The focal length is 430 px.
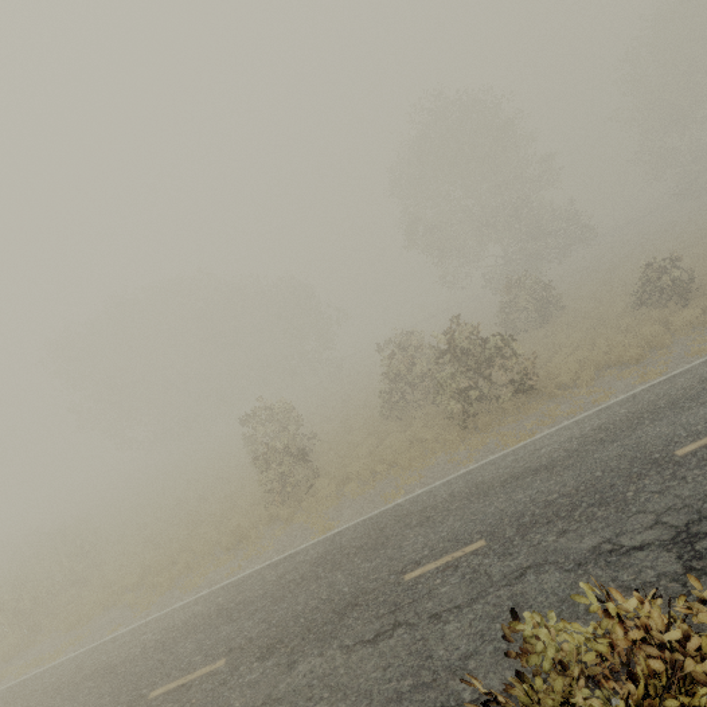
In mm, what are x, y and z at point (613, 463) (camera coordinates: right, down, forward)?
(5433, 2297, 9507)

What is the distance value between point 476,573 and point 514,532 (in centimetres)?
119

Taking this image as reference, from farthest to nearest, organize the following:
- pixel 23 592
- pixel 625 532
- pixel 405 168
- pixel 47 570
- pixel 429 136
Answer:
1. pixel 405 168
2. pixel 429 136
3. pixel 47 570
4. pixel 23 592
5. pixel 625 532

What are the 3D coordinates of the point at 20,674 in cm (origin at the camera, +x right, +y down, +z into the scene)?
(-1028, 987, 1277)

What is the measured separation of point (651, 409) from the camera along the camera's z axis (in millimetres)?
11019

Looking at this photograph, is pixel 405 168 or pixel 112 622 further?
pixel 405 168

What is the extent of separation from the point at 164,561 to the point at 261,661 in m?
9.04

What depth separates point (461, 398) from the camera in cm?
1561

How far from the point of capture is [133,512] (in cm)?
2646

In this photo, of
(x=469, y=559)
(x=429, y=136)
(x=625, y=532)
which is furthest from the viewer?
(x=429, y=136)

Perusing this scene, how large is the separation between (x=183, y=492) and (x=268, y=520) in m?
12.5

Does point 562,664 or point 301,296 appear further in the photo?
point 301,296

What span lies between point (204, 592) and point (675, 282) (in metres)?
20.8

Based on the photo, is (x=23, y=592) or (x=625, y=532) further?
(x=23, y=592)

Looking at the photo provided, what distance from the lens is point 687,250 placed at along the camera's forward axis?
2628 centimetres

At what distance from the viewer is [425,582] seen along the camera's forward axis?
333 inches

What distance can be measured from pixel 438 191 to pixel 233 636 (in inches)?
1364

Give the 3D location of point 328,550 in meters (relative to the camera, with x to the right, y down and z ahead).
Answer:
(-0.70, 5.18, 11.42)
